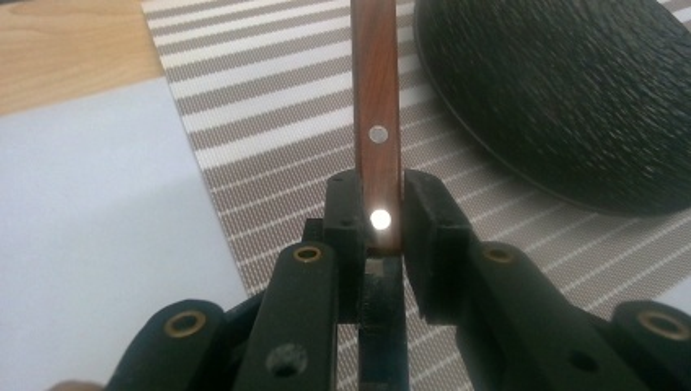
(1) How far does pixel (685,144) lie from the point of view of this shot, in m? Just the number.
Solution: 0.21
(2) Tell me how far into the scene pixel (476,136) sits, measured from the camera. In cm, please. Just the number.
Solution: 18
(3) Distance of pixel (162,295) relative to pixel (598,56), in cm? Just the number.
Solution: 30
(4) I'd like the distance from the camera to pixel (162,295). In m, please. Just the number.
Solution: 0.15
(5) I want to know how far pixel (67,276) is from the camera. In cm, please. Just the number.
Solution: 15
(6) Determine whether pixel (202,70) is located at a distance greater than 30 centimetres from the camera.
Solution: no
